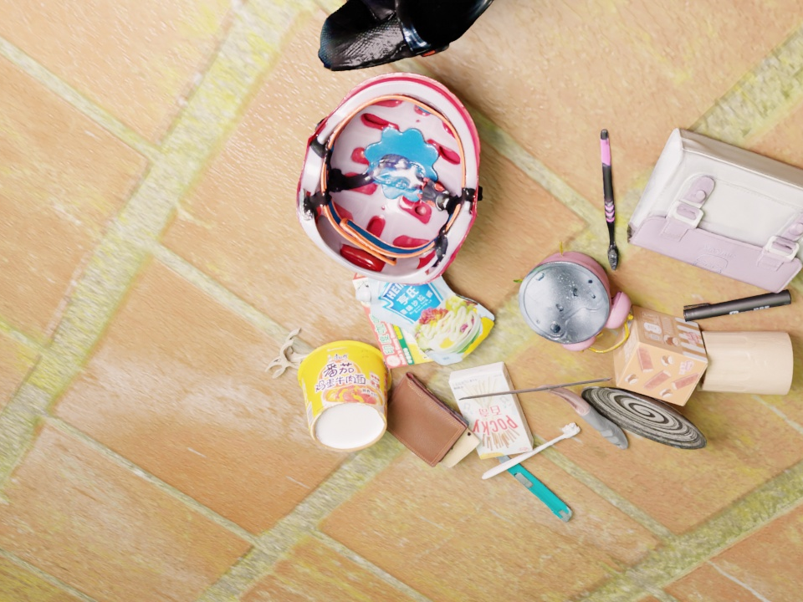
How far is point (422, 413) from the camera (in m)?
1.135
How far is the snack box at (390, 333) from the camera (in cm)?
108.9
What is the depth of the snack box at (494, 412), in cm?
115.4
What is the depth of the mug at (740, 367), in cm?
102.4
